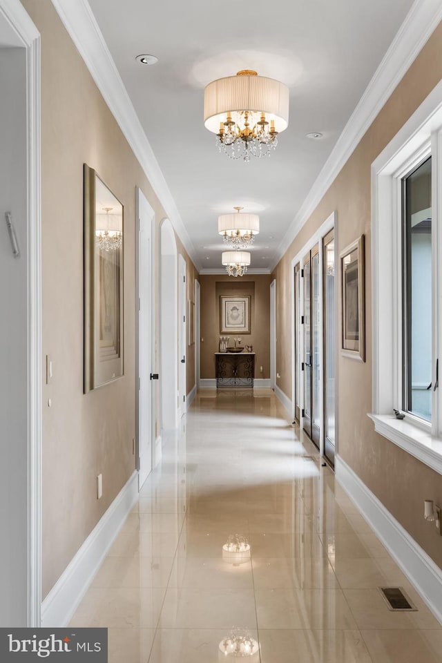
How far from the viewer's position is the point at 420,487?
2.78 metres

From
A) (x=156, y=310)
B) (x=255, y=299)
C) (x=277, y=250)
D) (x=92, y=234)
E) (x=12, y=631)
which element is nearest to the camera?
(x=12, y=631)

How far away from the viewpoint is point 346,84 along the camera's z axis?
3.45 meters

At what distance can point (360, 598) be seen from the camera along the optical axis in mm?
2625

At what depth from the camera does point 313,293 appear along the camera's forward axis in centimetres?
655

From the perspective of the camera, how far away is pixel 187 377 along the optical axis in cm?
953

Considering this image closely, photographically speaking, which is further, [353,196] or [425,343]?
[353,196]

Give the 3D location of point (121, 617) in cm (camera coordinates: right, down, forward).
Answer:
(-43, 124, 245)

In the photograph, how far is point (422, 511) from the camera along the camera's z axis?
108 inches

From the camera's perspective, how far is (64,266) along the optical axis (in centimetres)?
246

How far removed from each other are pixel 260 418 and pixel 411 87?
594 centimetres

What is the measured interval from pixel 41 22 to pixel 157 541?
2.74 metres

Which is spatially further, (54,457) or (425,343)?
(425,343)

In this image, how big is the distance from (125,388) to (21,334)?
197 cm

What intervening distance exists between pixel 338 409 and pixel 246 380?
28.1ft

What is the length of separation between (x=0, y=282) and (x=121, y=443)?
2.05 m

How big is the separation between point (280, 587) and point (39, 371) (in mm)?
1616

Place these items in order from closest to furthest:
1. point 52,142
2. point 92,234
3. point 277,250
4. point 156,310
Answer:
1. point 52,142
2. point 92,234
3. point 156,310
4. point 277,250

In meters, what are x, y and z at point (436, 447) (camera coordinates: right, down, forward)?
(0.96, 0.52, 2.51)

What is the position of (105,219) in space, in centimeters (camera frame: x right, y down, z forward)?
(-66, -63, 320)

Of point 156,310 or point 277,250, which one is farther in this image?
point 277,250

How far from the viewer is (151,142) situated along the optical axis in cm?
446

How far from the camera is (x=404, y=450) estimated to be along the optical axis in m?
3.03
